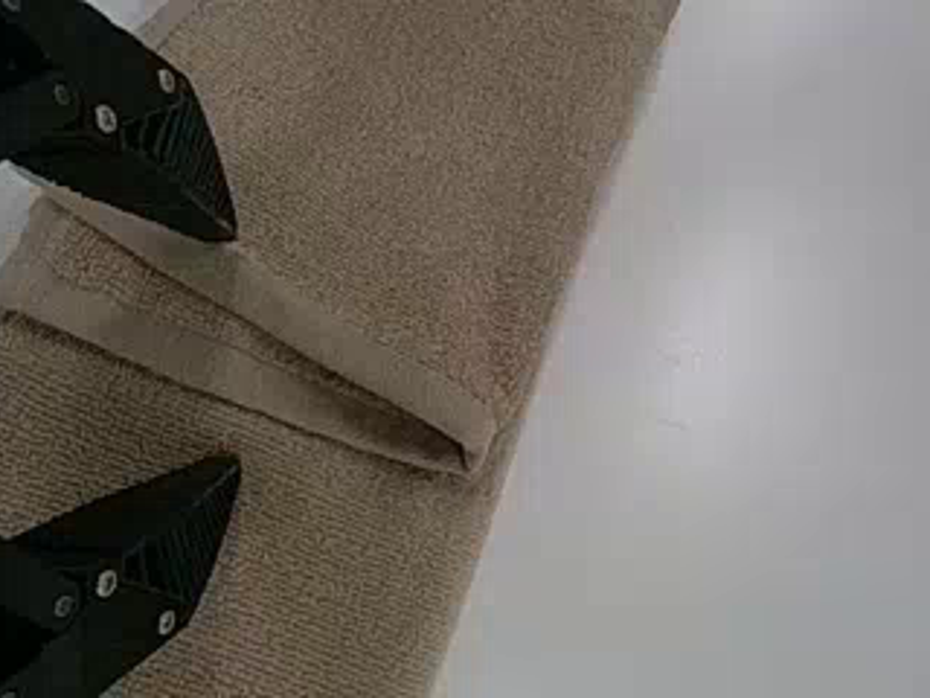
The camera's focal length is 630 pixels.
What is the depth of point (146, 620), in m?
0.143
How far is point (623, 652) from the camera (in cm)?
23.4
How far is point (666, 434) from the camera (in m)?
0.264
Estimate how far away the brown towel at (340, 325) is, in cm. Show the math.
Actual size: about 16.4 cm
Opposite edges: (33, 216), (528, 393)
Size in the image = sqrt((528 - 33)^2 + (393 - 216)^2) = 526 px
Depth = focal length * actual size / size in the image = 630 * 16.4 / 526 = 19.6 cm
